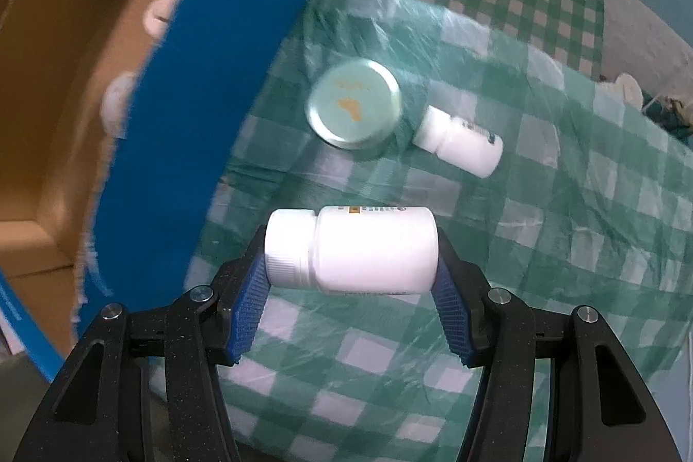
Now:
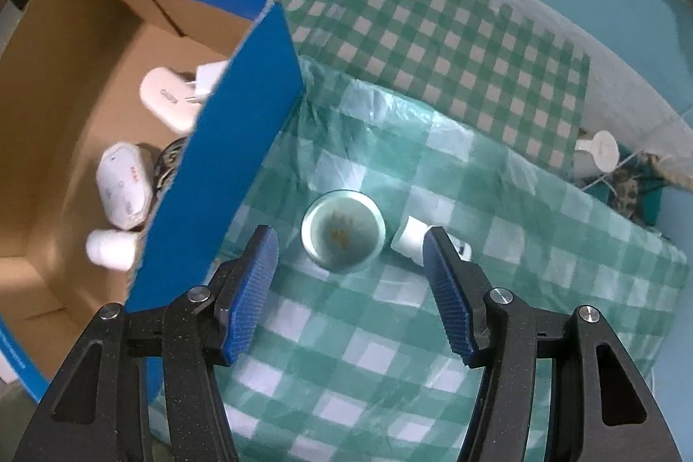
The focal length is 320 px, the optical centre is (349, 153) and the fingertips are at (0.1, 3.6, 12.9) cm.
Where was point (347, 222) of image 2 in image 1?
[356, 90]
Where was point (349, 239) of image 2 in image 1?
[360, 108]
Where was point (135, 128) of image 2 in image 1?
[138, 57]
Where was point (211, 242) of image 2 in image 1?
[213, 158]
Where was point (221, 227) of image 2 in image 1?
[224, 143]
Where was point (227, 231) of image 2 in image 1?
[232, 146]
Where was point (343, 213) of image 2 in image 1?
[350, 81]
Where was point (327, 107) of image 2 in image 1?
[333, 10]
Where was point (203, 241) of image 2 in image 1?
[201, 157]
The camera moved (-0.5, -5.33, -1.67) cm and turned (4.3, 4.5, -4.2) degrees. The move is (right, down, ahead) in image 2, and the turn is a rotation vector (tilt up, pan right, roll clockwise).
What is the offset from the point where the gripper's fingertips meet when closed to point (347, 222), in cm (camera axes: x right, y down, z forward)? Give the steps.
In image 1: (356, 90)
Lens distortion: small
Corrected for the turn = (356, 90) rotated by (-4.3, -4.5, 4.2) degrees = (335, 114)
Disparity in y = 114 - 222 = -108 px
Pixels from centre = 114 - 153 = -39 px
Depth = (focal length * move down - pixels from centre * move ahead) / disparity = (320 * (-5.33) - (-39) * (-1.67)) / (-108) = (-1705.6 - 65.13) / (-108) = -1770.73 / (-108) = 16.4 cm
Right of the camera = (x - centre x) * depth / focal length = (347 - 349) * 16.4 / 320 = -0.1 cm
Down from the camera = (y - centre y) * depth / focal length = (222 - 153) * 16.4 / 320 = 3.5 cm
From the fingertips = (right, down, depth) - fingertips = (-0.1, 3.5, 16.4) - (0.1, 3.6, 12.9) = (-0.2, -0.1, 3.5) cm
Between the fingers? no
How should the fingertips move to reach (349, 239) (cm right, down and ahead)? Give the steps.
In image 1: (360, 108)
Lens distortion: small
Corrected for the turn = (360, 108) rotated by (-4.3, -4.5, 4.2) degrees = (337, 132)
Disparity in y = 132 - 239 = -107 px
Pixels from centre = 132 - 153 = -21 px
Depth = (focal length * move down - pixels from centre * move ahead) / disparity = (320 * (-5.33) - (-21) * (-1.67)) / (-107) = (-1705.6 - 35.07) / (-107) = -1740.67 / (-107) = 16.3 cm
Right of the camera = (x - centre x) * depth / focal length = (349 - 349) * 16.3 / 320 = 0.0 cm
Down from the camera = (y - centre y) * depth / focal length = (239 - 153) * 16.3 / 320 = 4.4 cm
From the fingertips = (right, down, depth) - fingertips = (0.0, 4.4, 16.3) - (0.1, 3.6, 12.9) = (-0.1, 0.8, 3.4) cm
Between the fingers? no
